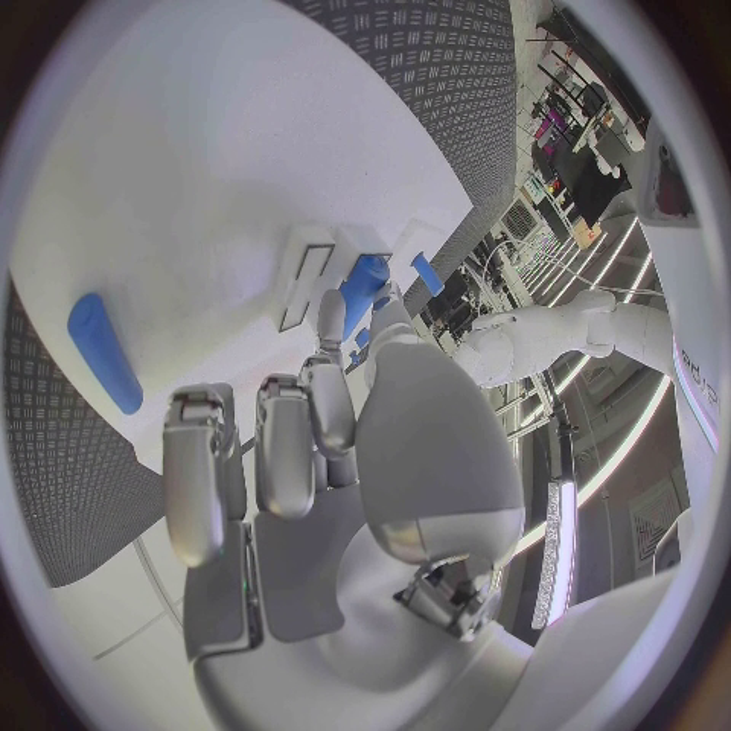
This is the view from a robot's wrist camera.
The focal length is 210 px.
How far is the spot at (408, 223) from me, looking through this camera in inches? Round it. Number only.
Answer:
6
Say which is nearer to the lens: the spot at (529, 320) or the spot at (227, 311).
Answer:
spot at (227, 311)
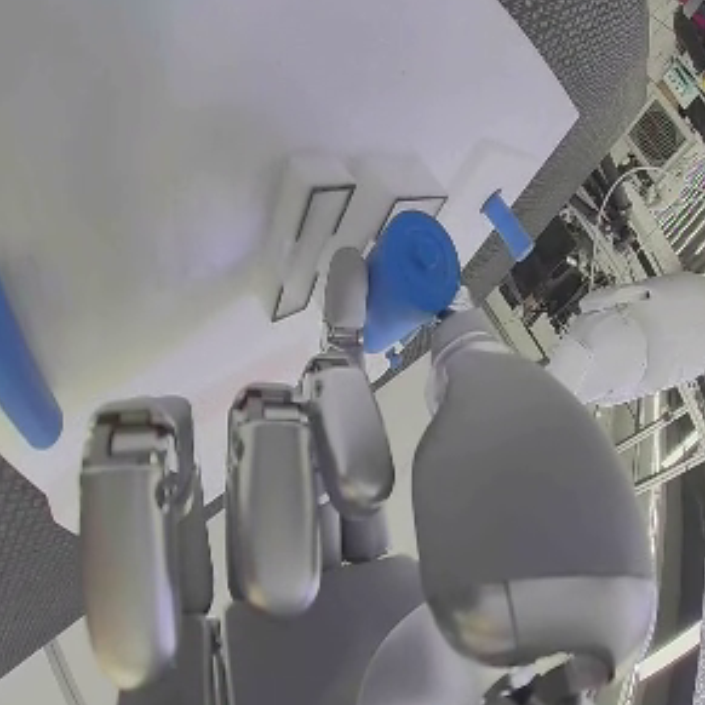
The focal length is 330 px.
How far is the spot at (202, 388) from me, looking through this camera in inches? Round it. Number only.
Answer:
6
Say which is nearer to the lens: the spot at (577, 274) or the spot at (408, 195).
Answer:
spot at (408, 195)
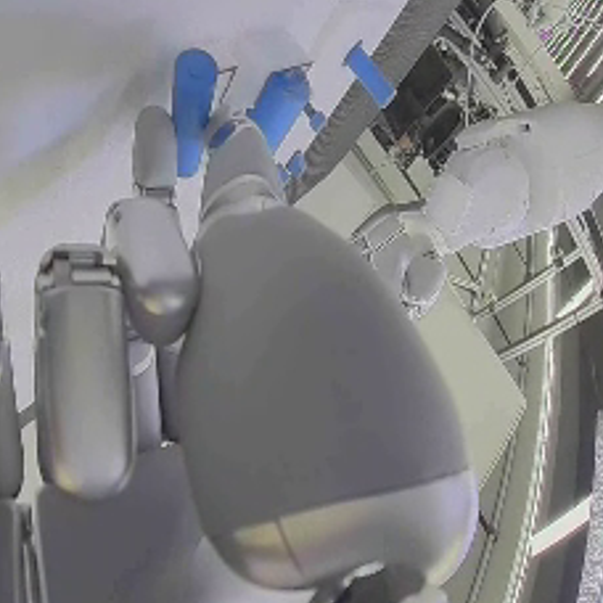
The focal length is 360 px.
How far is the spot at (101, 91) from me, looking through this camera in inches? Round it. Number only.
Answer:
4
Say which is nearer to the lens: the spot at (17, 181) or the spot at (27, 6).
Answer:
spot at (27, 6)
